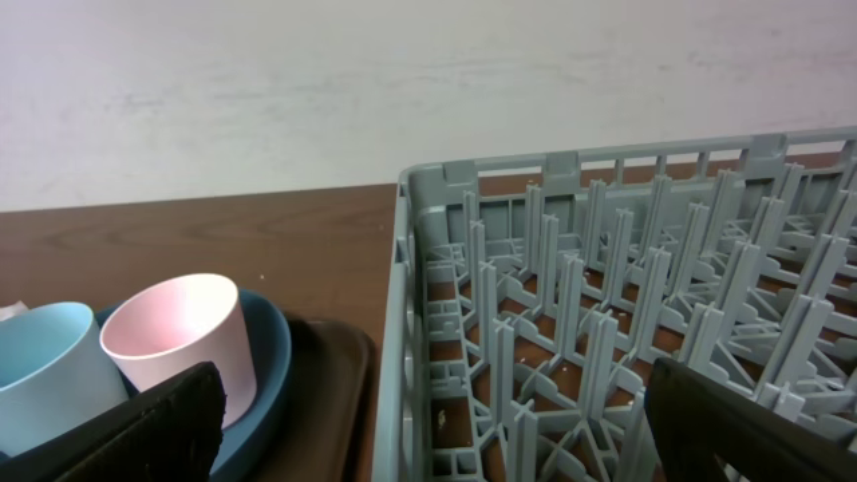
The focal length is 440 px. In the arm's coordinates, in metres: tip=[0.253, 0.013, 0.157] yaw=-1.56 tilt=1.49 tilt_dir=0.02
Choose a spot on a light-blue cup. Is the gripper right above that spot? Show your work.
Light-blue cup: at (60, 382)
Spot straight below the gripper: below the image
Error right in the image ≈ -0.206 m
Error up in the image ≈ 0.096 m
Image right, in the arm's axes = (cos(yaw), sin(yaw)) = (cos(-1.56), sin(-1.56)) = (0.011, -1.000)
Image up, in the arm's axes = (-sin(yaw), cos(yaw)) = (1.000, 0.011)
Move = error right × image right + error up × image up = -0.206 × (0.011, -1.000) + 0.096 × (1.000, 0.011) = (0.094, 0.207) m
New position = tip + move = (0.253, 0.013) + (0.094, 0.207) = (0.347, 0.220) m
Length of the move = √(0.094² + 0.207²) = 0.227 m
Lined up (within 0.02 m)? 0.227 ≥ 0.02, so no
